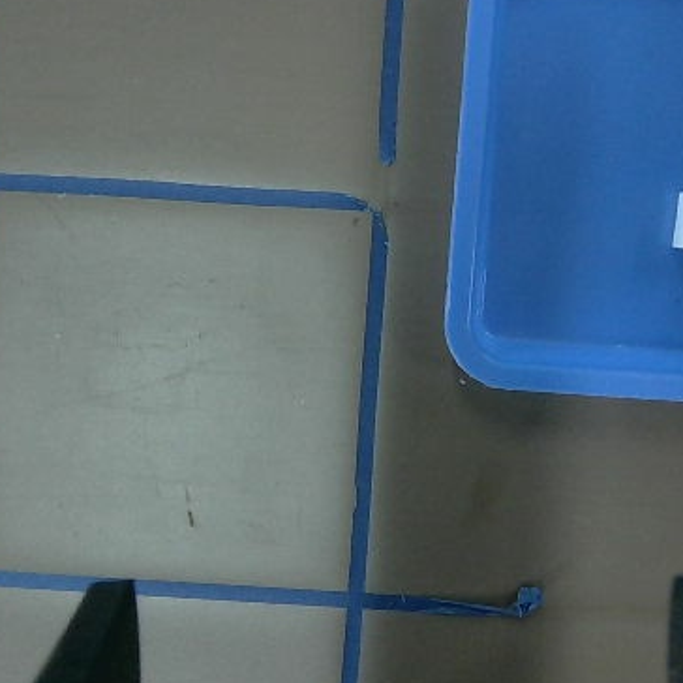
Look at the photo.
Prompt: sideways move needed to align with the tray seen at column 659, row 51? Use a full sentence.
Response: The left-right offset of the tray with respect to the end effector is 167 mm right.

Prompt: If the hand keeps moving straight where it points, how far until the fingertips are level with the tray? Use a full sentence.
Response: Projected onto the approach axis, the distance from the fingertips to the tray comes to 357 mm.

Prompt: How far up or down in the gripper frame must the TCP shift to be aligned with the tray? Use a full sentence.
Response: Seen from the wrist camera, the tray sits off the gripper axis vertically, at 146 mm up.

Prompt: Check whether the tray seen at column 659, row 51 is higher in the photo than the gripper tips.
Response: Yes.

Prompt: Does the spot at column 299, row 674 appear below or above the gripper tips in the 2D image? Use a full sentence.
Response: In the 2D image, the spot at column 299, row 674 is below the gripper tips.

